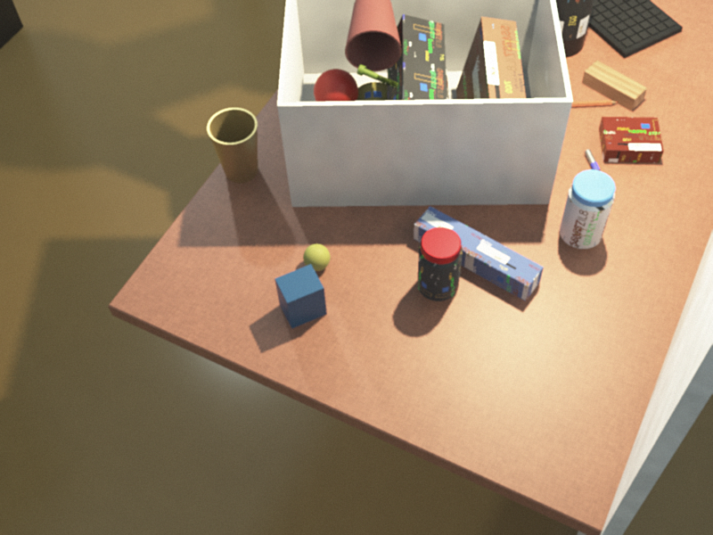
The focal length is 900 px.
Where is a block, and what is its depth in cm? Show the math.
Location: (614, 85)
Endpoints: (586, 69), (641, 100)
Apparent size = sqrt((641 - 586)^2 + (100 - 69)^2) = 63 px
Physical size: about 10.5 cm
Distance = focal length * physical size / apparent size = 900 * 10.5 / 63 = 150.0 cm
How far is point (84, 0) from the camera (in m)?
2.785
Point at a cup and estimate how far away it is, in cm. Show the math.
Location: (372, 44)
Endpoints: (348, 36), (397, 36)
Apparent size = 397 - 348 = 49 px
Physical size: about 7.4 cm
Distance = focal length * physical size / apparent size = 900 * 7.4 / 49 = 135.9 cm
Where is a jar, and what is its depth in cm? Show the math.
Location: (587, 209)
Endpoints: (578, 247), (597, 170)
Apparent size = sqrt((597 - 578)^2 + (247 - 170)^2) = 79 px
Physical size: about 12.0 cm
Distance = focal length * physical size / apparent size = 900 * 12.0 / 79 = 136.7 cm
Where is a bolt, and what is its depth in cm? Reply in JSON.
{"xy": [376, 77], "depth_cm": 134.6}
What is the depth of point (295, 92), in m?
1.422
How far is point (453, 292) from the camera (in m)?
1.292
